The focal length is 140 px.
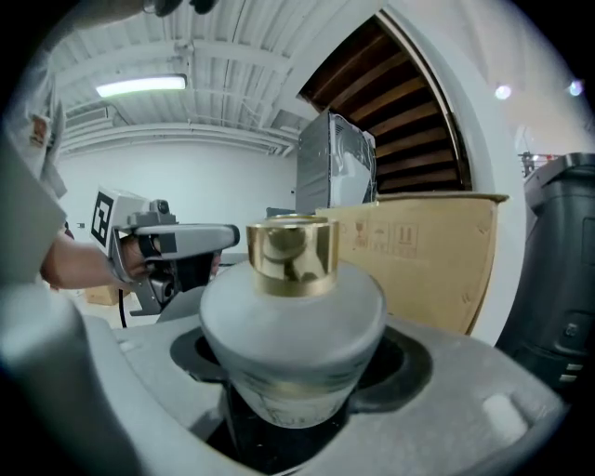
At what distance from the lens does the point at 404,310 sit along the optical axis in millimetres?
253

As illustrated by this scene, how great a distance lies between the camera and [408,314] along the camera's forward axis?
24.4 centimetres

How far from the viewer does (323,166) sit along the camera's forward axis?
99.5cm

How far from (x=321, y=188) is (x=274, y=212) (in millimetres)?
1769

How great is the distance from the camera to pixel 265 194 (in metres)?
2.817

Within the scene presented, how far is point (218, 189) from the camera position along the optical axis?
2354 mm

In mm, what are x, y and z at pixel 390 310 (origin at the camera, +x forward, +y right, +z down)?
(287, 225, 185)

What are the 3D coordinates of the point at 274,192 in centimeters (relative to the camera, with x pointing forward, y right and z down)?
(292.2, -53.5, -91.4)

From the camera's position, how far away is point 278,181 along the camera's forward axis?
2.945m

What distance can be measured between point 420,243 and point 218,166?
3.032 meters

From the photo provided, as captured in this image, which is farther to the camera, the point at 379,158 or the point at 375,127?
the point at 379,158

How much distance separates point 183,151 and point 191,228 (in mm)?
3159

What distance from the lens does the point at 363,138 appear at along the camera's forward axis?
3.597 feet

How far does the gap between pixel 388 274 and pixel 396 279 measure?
23 millimetres

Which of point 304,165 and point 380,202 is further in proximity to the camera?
point 304,165

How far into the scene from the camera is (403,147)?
1.412 m
